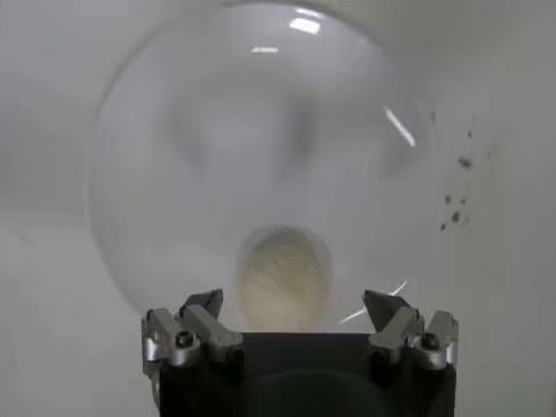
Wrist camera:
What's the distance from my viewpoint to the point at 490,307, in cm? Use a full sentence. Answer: Relative to the camera, the point at 490,307 sits at a depth of 39.0 cm.
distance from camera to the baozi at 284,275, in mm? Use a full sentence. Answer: Relative to the camera, the baozi at 284,275 sits at a depth of 342 mm.
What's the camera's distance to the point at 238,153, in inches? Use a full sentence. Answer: The estimated depth of the point at 238,153 from the camera is 13.3 in.
